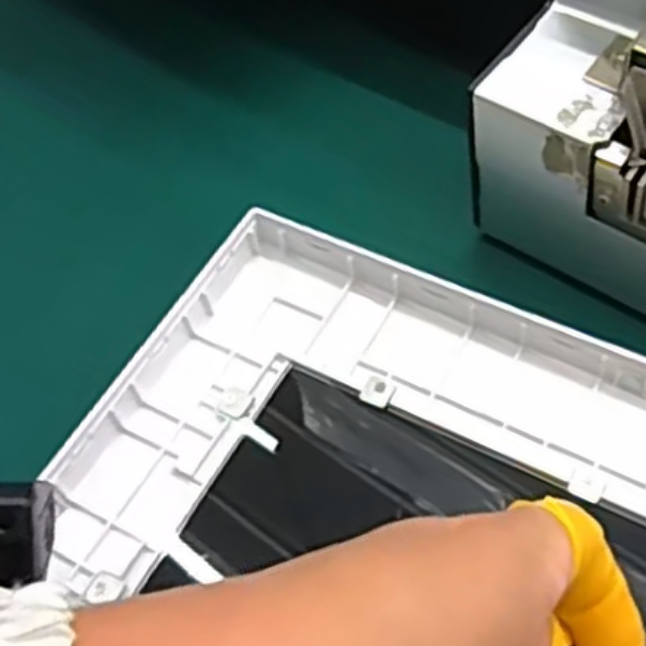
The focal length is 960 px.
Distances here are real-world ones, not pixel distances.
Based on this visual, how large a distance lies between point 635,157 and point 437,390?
0.102m

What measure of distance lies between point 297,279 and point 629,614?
169mm

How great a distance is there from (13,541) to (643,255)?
20.8 centimetres

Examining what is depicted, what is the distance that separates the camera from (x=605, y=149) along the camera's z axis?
290mm

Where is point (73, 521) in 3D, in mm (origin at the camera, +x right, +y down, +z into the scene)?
(-79, 63, 329)

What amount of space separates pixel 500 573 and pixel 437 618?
2.3 cm

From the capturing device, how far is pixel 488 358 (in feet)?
1.078

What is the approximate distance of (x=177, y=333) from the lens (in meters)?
0.345

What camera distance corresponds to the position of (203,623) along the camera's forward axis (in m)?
0.185

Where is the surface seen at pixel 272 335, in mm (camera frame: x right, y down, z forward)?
(-17, 3, 346)

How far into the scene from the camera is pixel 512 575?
21.3 cm

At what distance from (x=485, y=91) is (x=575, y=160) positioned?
0.122 ft

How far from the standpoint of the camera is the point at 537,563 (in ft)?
0.726

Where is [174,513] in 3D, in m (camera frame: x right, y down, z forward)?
(-0.046, 0.059, 0.318)

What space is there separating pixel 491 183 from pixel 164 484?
0.153 m

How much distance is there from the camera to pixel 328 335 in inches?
13.51

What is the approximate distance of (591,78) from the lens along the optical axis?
0.301m

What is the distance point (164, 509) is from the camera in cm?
31.9
